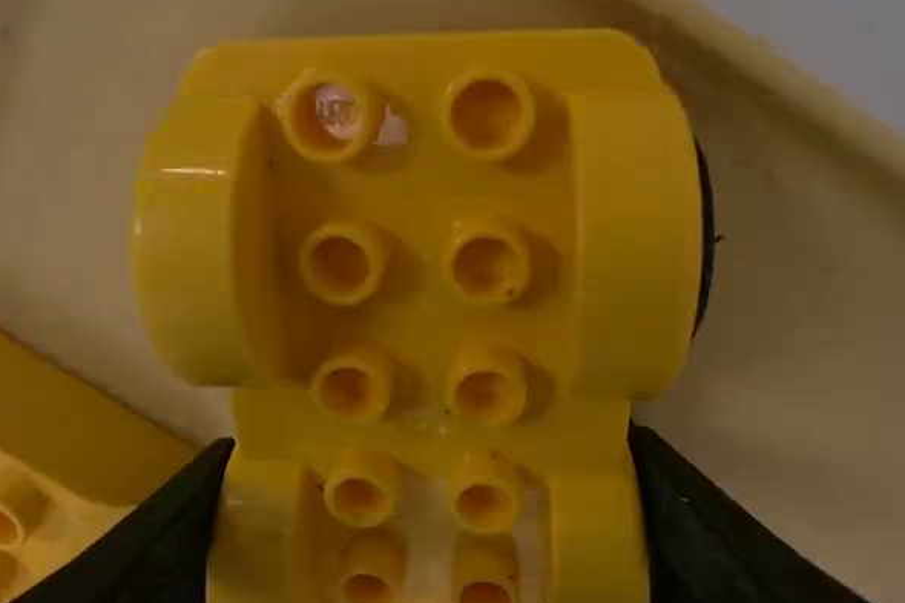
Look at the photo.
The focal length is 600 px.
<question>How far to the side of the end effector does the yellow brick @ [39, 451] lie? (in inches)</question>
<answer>left 2.3</answer>
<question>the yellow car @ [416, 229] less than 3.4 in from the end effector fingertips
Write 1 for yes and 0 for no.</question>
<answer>1</answer>
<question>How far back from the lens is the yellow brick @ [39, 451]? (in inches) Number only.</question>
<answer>3.6</answer>
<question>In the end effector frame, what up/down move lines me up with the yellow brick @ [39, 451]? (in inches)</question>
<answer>up 0.2</answer>
